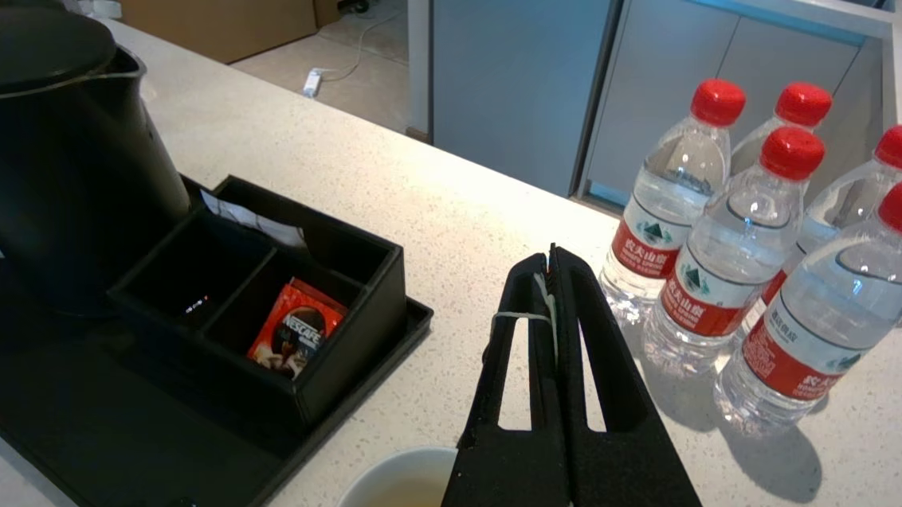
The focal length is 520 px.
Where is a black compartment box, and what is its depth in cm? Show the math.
Position in the image: (195, 295)
Edge pixels: (189, 215), (356, 381)
Apparent size = √((356 − 189)² + (381 − 215)²) = 235 px
Physical size ≈ 18.1 cm
Depth = focal length × physical size ÷ apparent size = 520 × 18.1 ÷ 235 = 40.1 cm
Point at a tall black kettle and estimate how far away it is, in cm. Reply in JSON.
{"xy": [92, 200], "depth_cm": 35.6}
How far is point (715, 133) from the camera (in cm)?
33.8
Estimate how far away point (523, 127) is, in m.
1.671
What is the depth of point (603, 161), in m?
1.661
